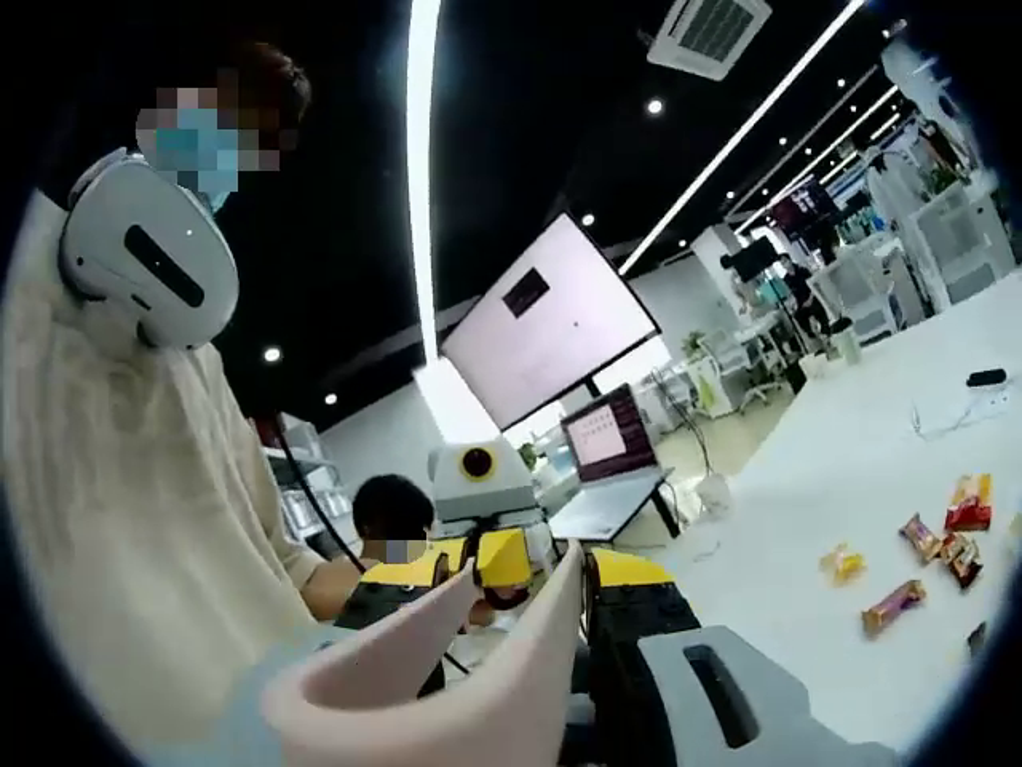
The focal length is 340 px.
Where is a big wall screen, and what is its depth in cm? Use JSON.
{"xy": [542, 318], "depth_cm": 83.3}
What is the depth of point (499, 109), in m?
1.72
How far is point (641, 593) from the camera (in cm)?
7.2
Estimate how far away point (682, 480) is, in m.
2.71
